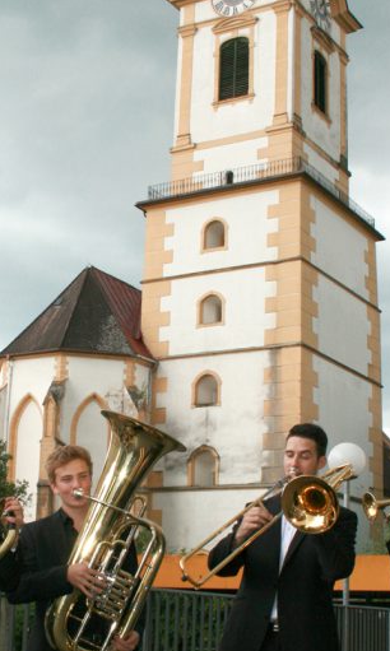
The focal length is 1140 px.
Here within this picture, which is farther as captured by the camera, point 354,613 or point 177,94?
point 177,94

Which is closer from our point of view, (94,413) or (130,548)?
(130,548)

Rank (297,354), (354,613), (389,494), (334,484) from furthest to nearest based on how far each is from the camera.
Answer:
(389,494) > (297,354) > (354,613) > (334,484)

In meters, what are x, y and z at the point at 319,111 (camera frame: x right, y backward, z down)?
(4.60, -42.98, -7.95)

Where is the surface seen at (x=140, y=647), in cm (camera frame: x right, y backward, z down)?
(-37, -776, 222)

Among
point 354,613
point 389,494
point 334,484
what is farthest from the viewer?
point 389,494

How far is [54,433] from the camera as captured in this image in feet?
122

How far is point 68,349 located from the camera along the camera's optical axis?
1529 inches

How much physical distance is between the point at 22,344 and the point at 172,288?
5.75 m

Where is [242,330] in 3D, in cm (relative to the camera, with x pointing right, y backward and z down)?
(160, -3853, 18)

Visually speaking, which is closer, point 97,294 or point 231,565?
point 231,565

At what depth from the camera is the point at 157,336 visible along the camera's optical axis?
40187 mm

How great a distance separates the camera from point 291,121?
40317 millimetres

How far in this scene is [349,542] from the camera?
5247mm

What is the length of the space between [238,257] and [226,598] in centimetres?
3089

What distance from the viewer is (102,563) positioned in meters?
5.14

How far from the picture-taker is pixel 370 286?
4295 cm

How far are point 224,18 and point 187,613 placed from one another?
123 ft

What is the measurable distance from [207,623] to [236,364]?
29663 mm

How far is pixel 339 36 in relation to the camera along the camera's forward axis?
46.2 m

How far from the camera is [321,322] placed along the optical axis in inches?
1533

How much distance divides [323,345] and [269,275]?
119 inches

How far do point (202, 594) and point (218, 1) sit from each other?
125 feet
